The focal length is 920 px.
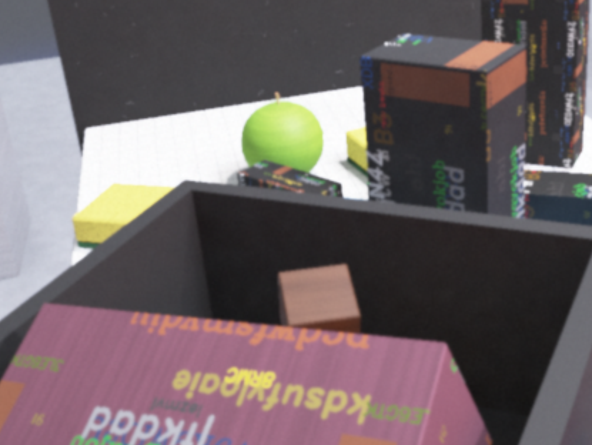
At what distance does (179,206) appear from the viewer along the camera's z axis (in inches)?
21.12

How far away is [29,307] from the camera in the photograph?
44.2 cm

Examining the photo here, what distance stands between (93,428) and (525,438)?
0.161 m

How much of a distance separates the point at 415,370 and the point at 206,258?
0.887 feet

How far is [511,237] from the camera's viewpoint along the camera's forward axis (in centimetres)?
46.6

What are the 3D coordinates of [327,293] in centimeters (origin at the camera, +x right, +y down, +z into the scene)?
(1.5, 3.5, 45.1)

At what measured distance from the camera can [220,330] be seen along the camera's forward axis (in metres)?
0.360

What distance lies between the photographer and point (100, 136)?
993 mm

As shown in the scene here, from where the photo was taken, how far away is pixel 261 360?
0.343 m

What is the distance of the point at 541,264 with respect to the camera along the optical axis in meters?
0.466

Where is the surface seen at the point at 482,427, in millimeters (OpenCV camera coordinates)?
(73, 80, 358)

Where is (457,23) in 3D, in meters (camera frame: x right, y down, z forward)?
(0.183, -0.226, 1.039)

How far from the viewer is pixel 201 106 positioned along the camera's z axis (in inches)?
40.56

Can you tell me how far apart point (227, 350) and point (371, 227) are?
17.0 cm

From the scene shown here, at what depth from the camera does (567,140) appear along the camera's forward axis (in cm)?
79.0
